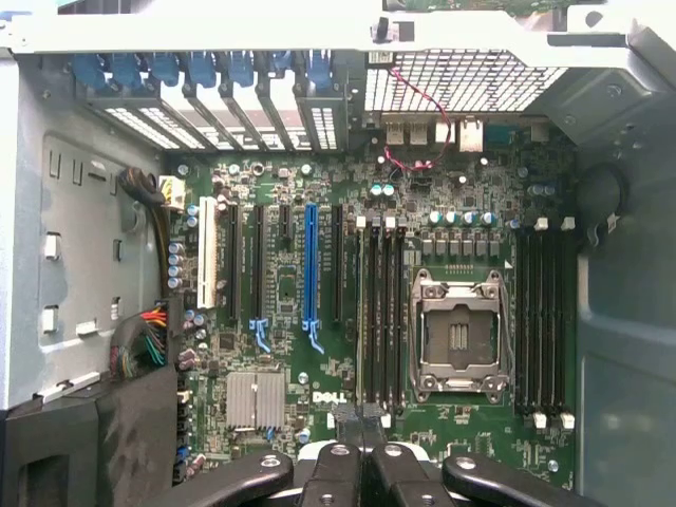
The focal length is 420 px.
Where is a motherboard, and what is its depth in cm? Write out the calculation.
Position in the image: (357, 279)
Opposite edges: (185, 303), (575, 307)
Size in pixels = √((575 − 185)² + (307 − 303)²) = 390 px
True size ≈ 31.0 cm
Depth = focal length × true size / size in pixels = 420 × 31.0 / 390 = 33.4 cm
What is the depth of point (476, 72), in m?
0.237
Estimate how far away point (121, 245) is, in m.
0.285
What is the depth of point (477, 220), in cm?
33.0
